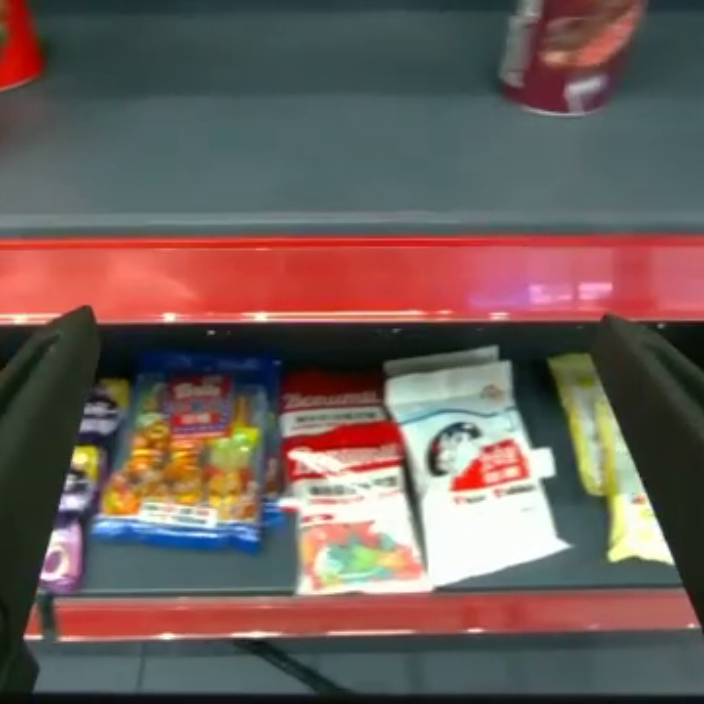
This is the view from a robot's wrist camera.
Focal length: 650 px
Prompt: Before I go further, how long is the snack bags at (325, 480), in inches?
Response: 6.4 inches.

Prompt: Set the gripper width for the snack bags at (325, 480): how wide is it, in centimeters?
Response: 10.6 centimeters.

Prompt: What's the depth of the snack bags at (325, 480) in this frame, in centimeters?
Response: 63.6 centimeters.

